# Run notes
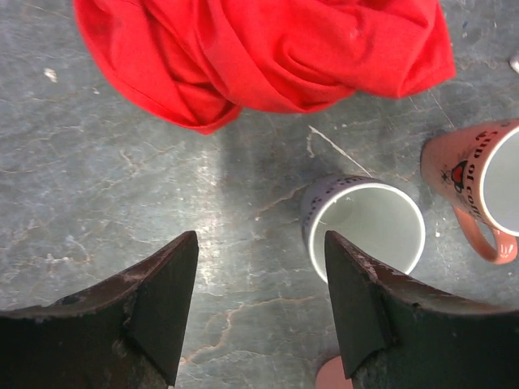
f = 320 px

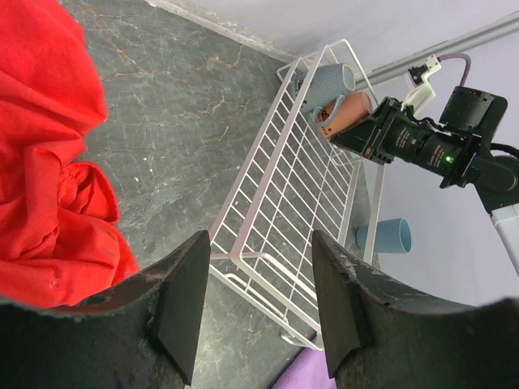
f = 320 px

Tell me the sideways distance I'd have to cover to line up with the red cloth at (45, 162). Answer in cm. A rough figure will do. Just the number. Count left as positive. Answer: 16
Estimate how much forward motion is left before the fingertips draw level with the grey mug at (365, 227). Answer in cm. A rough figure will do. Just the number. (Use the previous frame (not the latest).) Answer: 5
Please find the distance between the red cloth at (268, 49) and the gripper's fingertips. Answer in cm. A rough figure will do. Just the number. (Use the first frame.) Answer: 12
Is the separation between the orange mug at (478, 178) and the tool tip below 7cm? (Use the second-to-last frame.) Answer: no
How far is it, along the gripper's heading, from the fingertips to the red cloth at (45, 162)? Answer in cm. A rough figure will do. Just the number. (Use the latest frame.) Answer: 9
